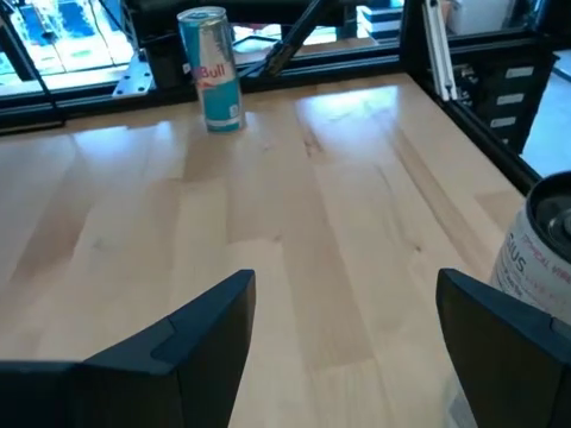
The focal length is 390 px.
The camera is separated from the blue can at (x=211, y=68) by 44cm.
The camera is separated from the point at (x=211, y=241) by 35cm.
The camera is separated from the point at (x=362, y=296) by 29cm.
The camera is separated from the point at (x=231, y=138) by 48cm.
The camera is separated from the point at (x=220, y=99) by 46cm.
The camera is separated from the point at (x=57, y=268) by 34cm.
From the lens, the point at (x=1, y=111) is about 56cm away.
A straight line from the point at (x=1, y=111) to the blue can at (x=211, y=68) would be 34cm long.
